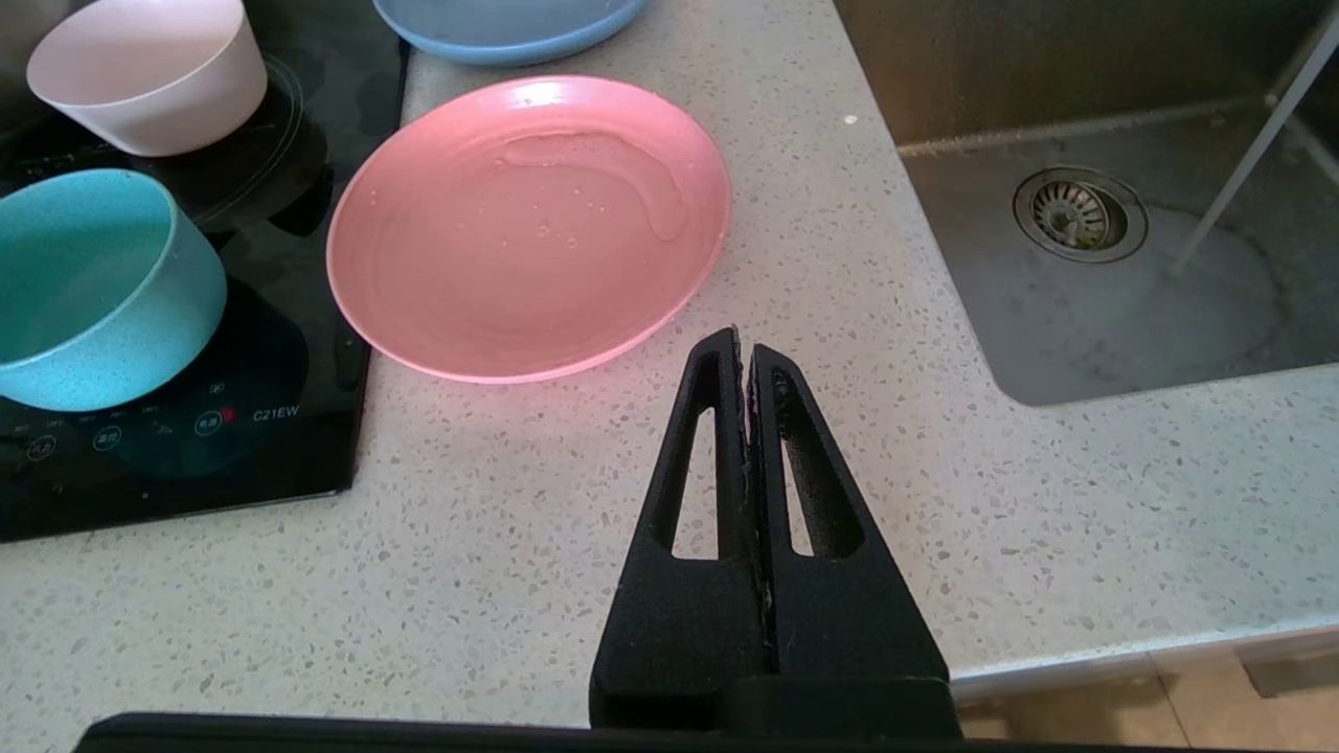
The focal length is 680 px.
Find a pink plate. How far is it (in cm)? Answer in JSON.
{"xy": [528, 225], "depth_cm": 37.0}
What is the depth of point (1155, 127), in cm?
65.8
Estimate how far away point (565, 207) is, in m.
0.375
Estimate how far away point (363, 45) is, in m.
0.472
